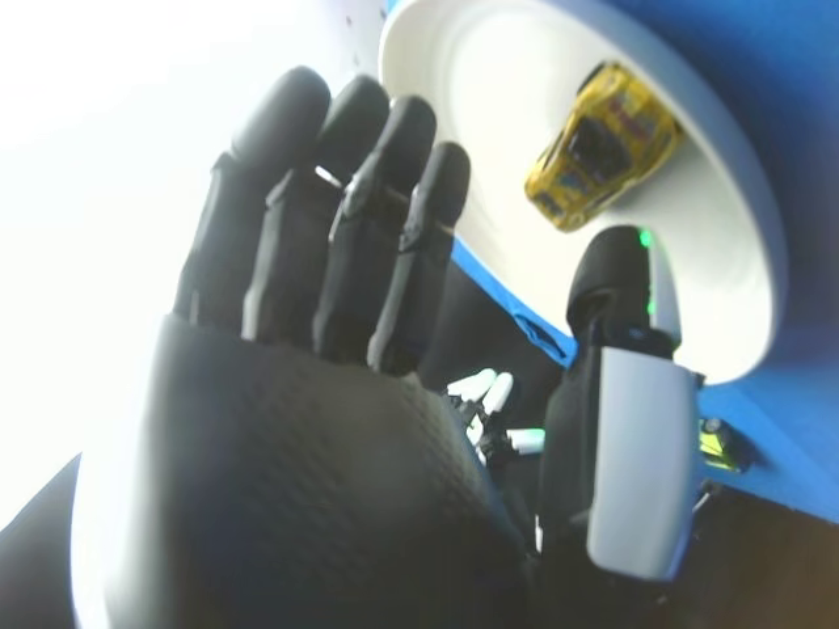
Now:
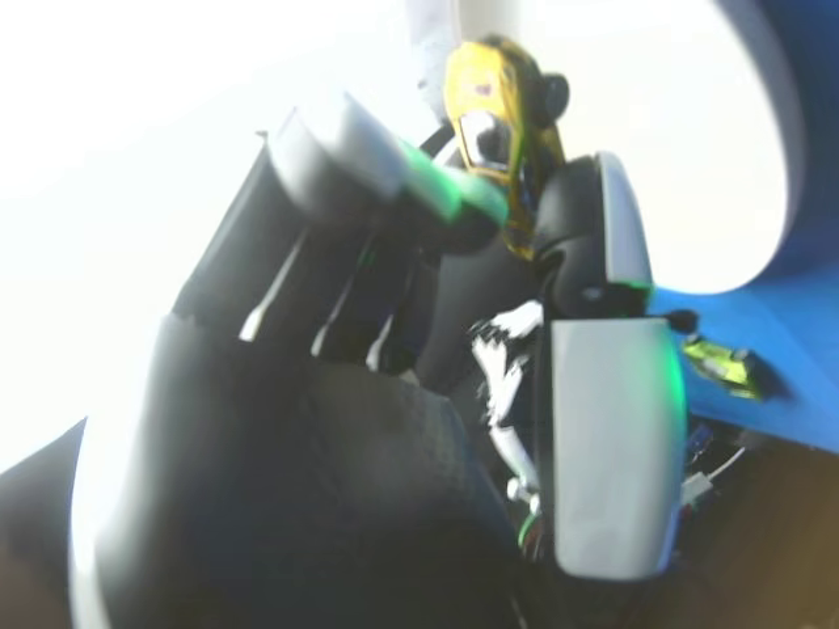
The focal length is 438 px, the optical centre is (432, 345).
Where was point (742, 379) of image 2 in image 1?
[717, 451]
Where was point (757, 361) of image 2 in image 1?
[733, 433]
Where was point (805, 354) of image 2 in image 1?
[779, 431]
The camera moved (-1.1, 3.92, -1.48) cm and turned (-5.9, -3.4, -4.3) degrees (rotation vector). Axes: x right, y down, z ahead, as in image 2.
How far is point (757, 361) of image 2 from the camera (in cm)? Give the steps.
Same point in image 1: (733, 433)
Lens distortion: small
With the camera's turn undone = (733, 433) rotated by (5.9, 3.4, 4.3) degrees = (761, 413)
Shift in y = 413 - 361 = 52 px
Pixels from centre = 413 - 345 = 68 px
Depth = (focal length · move down - pixels from centre · move ahead) / shift = (438 · 3.92 - 68 · (-1.48)) / 52 = (1716.96 - (-100.64)) / 52 = 1817.6 / 52 = 35.0 cm
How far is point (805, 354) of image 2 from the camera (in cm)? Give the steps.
Same point in image 1: (779, 431)
Lens distortion: too large to triangulate
Estimated depth ≈ 28.6 cm
